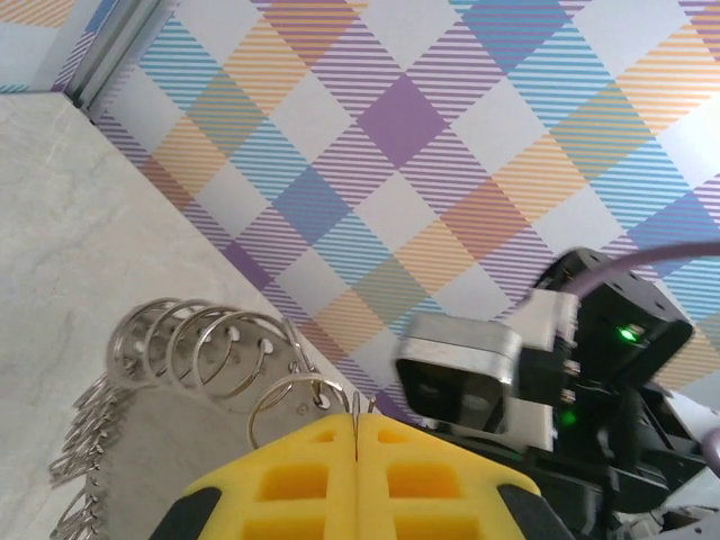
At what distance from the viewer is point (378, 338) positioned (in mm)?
719

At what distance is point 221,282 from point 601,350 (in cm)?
47.4

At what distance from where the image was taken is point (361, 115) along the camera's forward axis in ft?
1.932

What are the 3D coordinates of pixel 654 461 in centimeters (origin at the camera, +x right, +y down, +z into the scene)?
(17.3, 10.9, 25.1)

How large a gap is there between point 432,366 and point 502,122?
0.494m

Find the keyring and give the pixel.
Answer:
(215, 350)

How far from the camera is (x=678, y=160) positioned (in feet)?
1.774

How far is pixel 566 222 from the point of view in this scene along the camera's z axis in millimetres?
596

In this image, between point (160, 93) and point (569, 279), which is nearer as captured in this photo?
point (569, 279)

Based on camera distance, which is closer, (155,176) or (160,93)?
(160,93)

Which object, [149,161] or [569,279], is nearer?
[569,279]

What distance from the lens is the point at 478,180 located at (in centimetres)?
59.6

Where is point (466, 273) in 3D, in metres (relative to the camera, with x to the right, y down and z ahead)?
(0.166, 0.004, 0.650)

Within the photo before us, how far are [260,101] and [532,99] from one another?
35.6 cm

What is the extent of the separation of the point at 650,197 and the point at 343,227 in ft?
1.344

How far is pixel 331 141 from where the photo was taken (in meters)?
0.609

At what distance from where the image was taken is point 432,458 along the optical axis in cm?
7.1

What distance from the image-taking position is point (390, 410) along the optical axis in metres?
0.770
